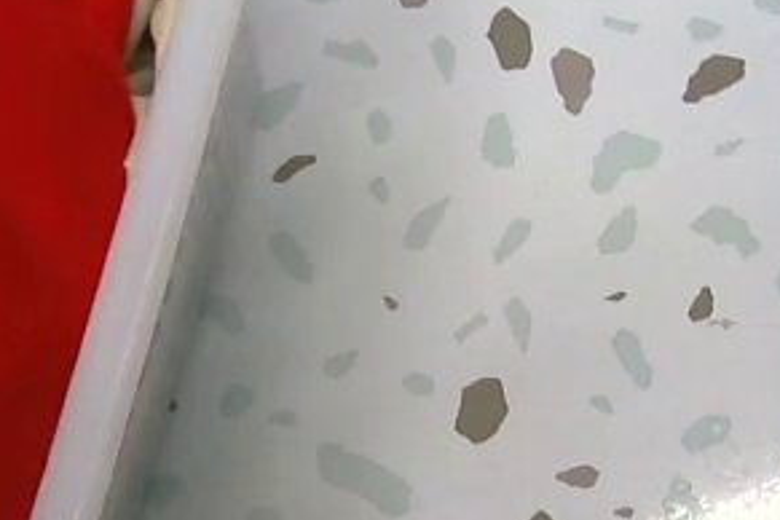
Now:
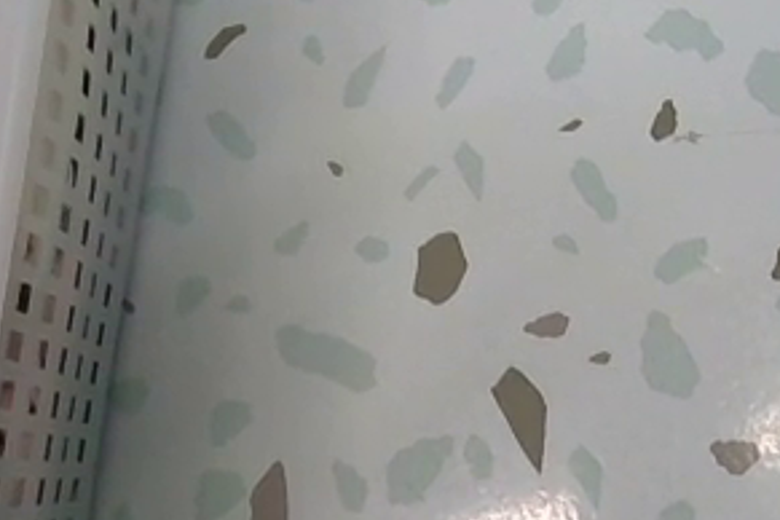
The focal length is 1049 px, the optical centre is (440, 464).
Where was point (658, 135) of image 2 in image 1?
[694, 316]
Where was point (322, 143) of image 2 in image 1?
[380, 278]
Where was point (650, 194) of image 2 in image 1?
[683, 369]
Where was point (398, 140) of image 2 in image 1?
[452, 286]
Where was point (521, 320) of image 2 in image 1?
[554, 468]
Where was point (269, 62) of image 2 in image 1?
[336, 195]
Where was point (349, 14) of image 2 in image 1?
[418, 163]
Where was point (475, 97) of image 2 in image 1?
[530, 257]
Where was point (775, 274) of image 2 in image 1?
out of view
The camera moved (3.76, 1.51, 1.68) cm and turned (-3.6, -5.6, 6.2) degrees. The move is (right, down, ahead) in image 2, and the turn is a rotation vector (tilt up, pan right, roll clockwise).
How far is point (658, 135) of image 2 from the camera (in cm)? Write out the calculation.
Match in image 1: (694, 316)
Lens distortion: small
Without the rotation = (694, 316) rotated by (3.6, 5.6, -6.2) degrees = (787, 209)
Shift in x = 787 - 658 = 129 px
Pixels from centre = 787 - 440 = 347 px
Depth = (focal length × move right - pixels from centre × move ahead) / shift = (1049 × 3.76 - 347 × 1.68) / 129 = (3944.24 - 582.96) / 129 = 3361.28 / 129 = 26.1 cm
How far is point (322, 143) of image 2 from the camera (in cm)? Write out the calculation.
Match in image 1: (380, 278)
Lens distortion: small
Without the rotation = (380, 278) rotated by (3.6, 5.6, -6.2) degrees = (459, 212)
Shift in x = 459 - 322 = 137 px
Pixels from centre = 459 - 440 = 19 px
Depth = (focal length × move right - pixels from centre × move ahead) / shift = (1049 × 3.76 - 19 × 1.68) / 137 = (3944.24 - 31.92) / 137 = 3912.32 / 137 = 28.6 cm
